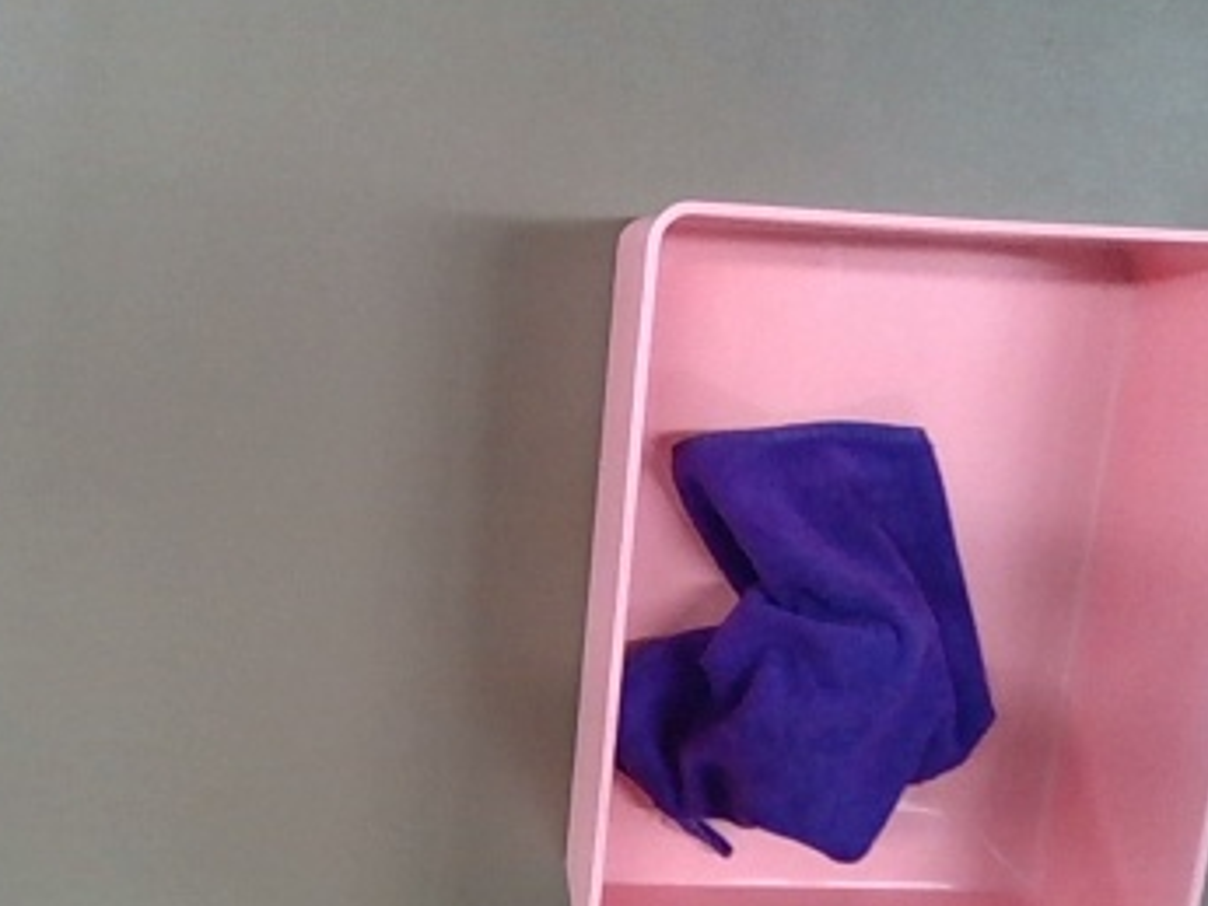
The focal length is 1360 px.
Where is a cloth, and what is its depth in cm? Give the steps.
Position in the image: (789, 718)
Edge pixels: (805, 428), (805, 841)
Span in pixels = 841 - 428 = 413 px
True span ≈ 17.2 cm
Distance from the camera = focal length × true span / span in pixels = 1360 × 17.2 / 413 = 56.6 cm
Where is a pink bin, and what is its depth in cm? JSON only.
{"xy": [1101, 379], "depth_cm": 58.0}
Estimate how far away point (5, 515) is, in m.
0.57
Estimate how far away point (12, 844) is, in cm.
60.9
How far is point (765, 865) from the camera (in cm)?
62.4
